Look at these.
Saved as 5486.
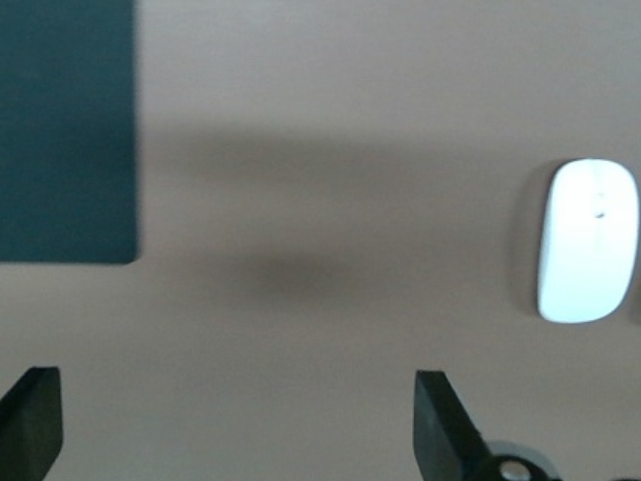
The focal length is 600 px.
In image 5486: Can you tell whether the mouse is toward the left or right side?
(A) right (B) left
A
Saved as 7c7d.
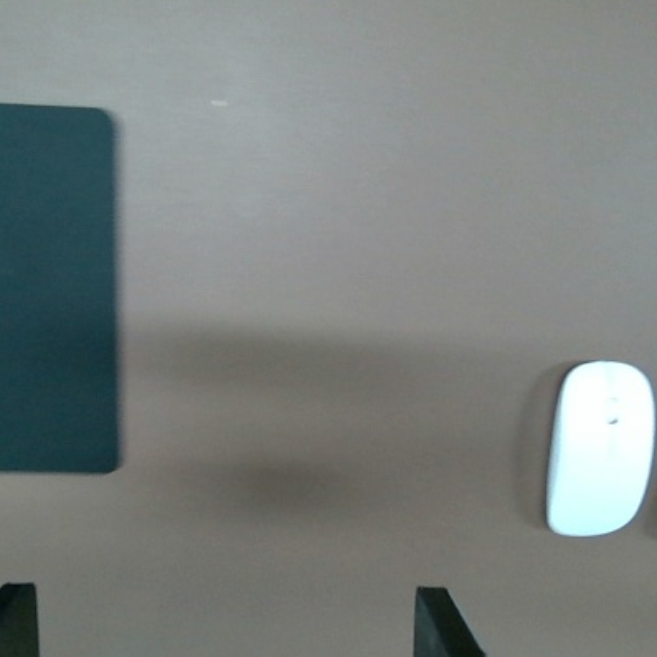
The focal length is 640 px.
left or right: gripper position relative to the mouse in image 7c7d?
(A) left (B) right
A
